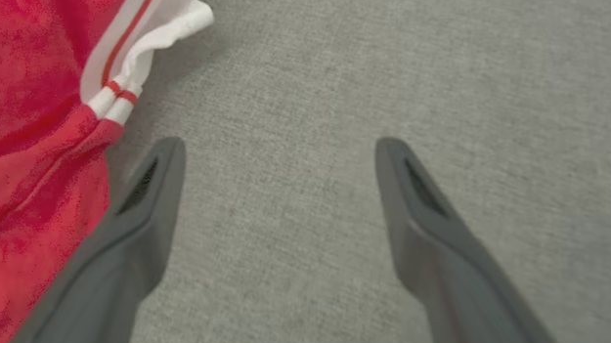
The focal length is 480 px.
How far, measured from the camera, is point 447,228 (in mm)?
86

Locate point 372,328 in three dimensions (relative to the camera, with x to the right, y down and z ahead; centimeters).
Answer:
(2.2, 5.3, 16.7)

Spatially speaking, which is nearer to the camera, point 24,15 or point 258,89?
point 24,15

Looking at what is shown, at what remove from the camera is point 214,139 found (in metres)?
0.197

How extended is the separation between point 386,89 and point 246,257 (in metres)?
0.092

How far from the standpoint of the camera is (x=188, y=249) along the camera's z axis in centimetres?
17.9

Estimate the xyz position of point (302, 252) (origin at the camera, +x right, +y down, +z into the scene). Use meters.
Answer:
(-0.001, 0.029, 0.177)

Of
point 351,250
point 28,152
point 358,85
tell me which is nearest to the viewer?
point 28,152

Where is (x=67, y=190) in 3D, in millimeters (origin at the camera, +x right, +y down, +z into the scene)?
(-83, 7, 162)

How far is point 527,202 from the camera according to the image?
0.183 m

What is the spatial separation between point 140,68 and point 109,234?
0.388 feet

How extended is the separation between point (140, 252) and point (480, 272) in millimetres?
55

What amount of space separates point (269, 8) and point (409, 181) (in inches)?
6.26

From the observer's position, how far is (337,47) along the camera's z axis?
21.5 centimetres

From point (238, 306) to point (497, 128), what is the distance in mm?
123

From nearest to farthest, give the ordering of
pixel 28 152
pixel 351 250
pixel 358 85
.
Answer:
pixel 28 152 < pixel 351 250 < pixel 358 85

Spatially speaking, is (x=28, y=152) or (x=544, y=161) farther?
(x=544, y=161)

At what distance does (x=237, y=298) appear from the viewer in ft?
0.563

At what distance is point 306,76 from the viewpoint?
0.209 m

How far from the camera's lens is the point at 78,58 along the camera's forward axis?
0.167m

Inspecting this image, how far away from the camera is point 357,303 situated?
0.558 ft

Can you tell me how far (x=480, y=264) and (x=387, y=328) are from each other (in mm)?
95

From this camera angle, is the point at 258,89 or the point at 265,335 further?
the point at 258,89
